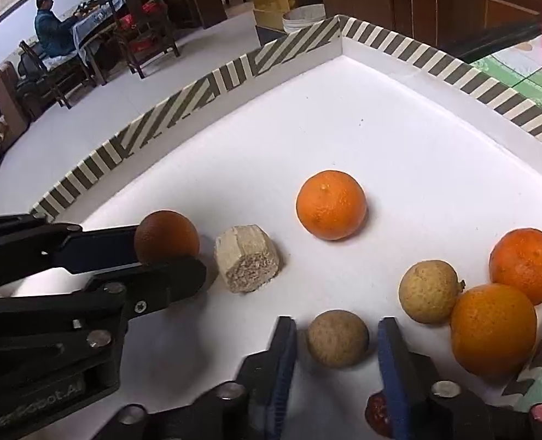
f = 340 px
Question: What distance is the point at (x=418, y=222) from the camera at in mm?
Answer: ~144 millimeters.

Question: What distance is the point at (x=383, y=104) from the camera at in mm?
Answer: ~196 millimeters.

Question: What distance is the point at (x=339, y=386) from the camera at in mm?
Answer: ~113 millimeters.

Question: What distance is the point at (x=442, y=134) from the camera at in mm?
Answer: ~171 millimeters.

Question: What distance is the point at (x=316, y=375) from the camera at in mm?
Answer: ~117 millimeters.

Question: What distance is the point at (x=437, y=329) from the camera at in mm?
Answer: ~114 millimeters.

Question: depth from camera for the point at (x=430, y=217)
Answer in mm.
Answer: ~144 millimeters.

